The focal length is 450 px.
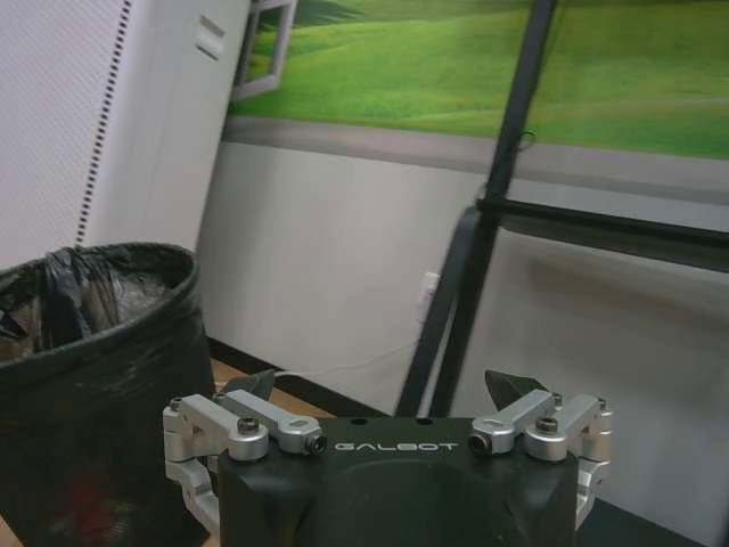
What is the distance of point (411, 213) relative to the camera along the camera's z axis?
1.129 meters

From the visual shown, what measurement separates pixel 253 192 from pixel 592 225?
0.999 meters

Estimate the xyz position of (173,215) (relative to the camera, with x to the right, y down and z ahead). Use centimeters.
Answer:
(-43.8, -14.4, 104.4)

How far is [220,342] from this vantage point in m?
1.405

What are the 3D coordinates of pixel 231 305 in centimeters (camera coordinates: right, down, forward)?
(-40.2, 9.1, 139.9)

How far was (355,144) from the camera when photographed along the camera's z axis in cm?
121.5

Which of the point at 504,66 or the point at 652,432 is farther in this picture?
the point at 504,66

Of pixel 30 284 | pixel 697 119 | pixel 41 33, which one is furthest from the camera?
pixel 41 33

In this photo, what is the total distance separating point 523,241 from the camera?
3.278 feet

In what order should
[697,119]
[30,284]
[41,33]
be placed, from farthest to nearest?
1. [41,33]
2. [697,119]
3. [30,284]

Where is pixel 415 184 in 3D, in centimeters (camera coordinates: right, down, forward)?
(14.1, -23.6, 112.9)

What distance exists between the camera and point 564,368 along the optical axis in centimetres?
94.7

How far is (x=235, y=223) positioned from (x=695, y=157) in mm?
1184

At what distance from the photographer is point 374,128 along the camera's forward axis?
1190mm

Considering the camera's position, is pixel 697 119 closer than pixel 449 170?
Yes

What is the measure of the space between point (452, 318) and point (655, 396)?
1.375 feet

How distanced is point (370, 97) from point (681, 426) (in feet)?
3.395

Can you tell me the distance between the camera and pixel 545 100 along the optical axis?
3.250 feet

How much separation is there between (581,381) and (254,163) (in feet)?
3.536

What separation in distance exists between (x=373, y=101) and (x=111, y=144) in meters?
0.653

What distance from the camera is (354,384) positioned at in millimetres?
1180

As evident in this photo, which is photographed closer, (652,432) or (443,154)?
(652,432)

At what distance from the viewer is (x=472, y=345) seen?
1042 mm
